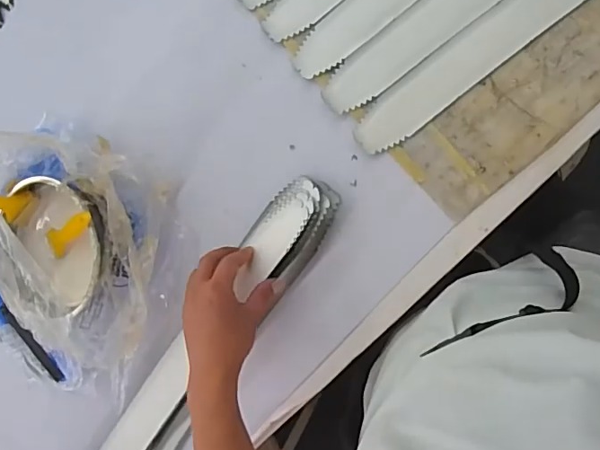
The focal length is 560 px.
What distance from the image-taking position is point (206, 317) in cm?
51.8

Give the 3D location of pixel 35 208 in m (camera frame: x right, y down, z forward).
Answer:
(-0.337, -0.027, 0.645)

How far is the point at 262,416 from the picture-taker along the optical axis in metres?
0.649

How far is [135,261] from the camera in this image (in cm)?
59.7

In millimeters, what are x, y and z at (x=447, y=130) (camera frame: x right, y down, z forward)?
(152, -101, 561)

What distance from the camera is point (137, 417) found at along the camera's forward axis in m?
0.675

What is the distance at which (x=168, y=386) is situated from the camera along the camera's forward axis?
0.658 metres

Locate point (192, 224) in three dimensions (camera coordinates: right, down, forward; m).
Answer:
(-0.126, -0.002, 0.636)

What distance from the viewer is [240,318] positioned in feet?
1.757

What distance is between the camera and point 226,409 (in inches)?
19.45

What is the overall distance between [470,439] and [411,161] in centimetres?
32.9

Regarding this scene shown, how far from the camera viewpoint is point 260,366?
646mm

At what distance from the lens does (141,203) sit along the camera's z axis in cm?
61.1
